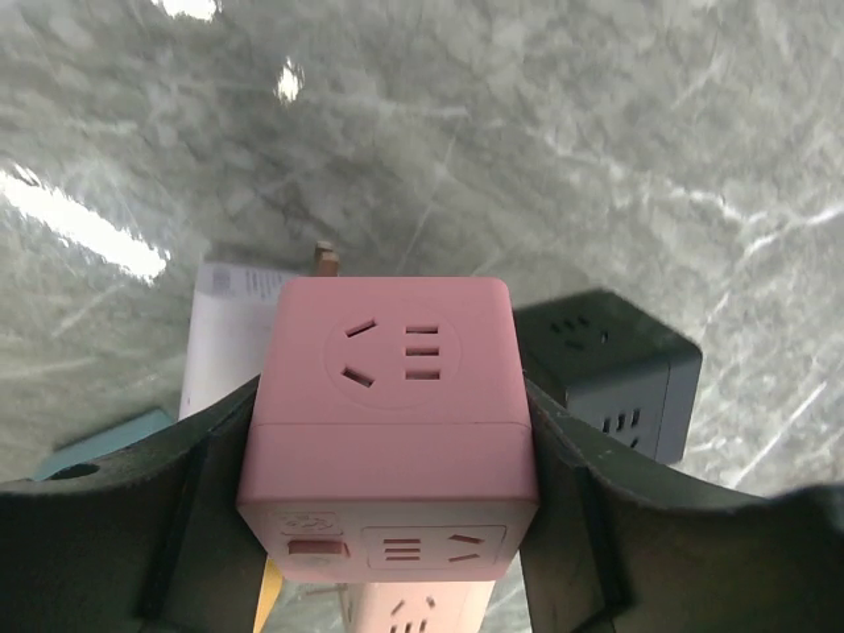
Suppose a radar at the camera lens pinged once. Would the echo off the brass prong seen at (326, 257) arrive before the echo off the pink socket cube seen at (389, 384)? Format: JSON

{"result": "no"}

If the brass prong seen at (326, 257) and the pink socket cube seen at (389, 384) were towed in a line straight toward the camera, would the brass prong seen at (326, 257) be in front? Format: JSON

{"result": "no"}

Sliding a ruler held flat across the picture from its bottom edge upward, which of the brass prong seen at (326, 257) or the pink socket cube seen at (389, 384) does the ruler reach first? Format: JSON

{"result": "the pink socket cube"}

